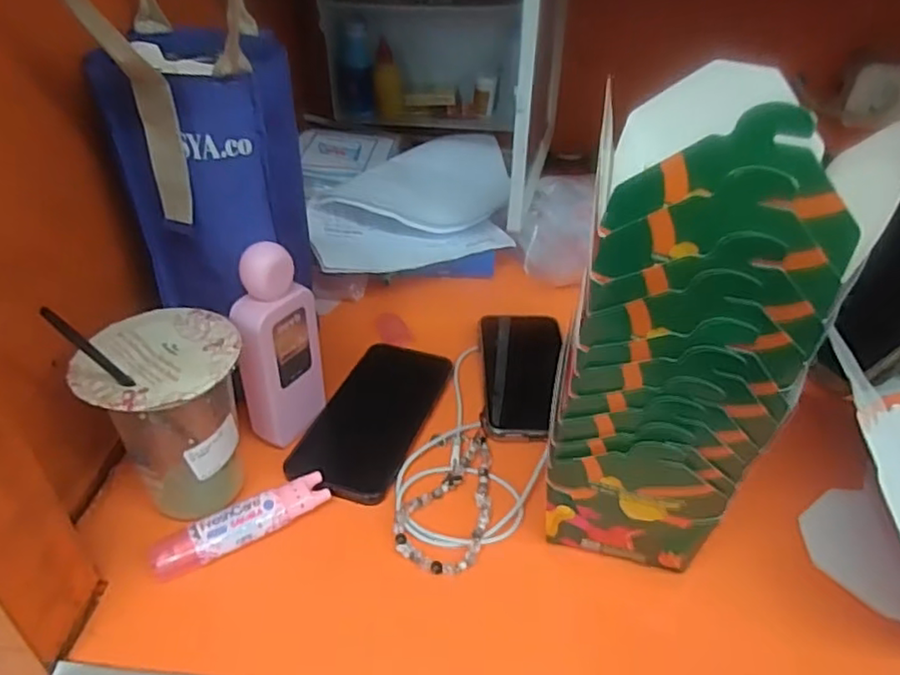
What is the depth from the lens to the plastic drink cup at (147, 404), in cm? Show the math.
Opposite edges: (180, 306), (180, 520)
Real size across the view ≈ 13.0 cm
Size in pixels = 520 - 306 = 214 px
Focal length ≈ 640 px
Depth = focal length × real size / size in pixels = 640 × 13.0 / 214 = 38.9 cm
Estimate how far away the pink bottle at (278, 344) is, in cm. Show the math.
Opposite edges: (260, 242), (293, 442)
Real size across the view ≈ 14.1 cm
Size in pixels = √((293 - 260)² + (442 - 242)²) = 203 px
Depth = focal length × real size / size in pixels = 640 × 14.1 / 203 = 44.5 cm
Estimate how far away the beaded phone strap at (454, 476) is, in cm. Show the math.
Opposite edges: (457, 427), (456, 574)
Real size across the view ≈ 10.1 cm
Size in pixels = √((457 - 456)² + (574 - 427)²) = 147 px
Depth = focal length × real size / size in pixels = 640 × 10.1 / 147 = 44.0 cm
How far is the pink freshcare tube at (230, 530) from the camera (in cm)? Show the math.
Opposite edges: (152, 569), (326, 488)
Real size across the view ≈ 12.2 cm
Size in pixels = √((326 - 152)² + (569 - 488)²) = 192 px
Depth = focal length × real size / size in pixels = 640 × 12.2 / 192 = 40.7 cm
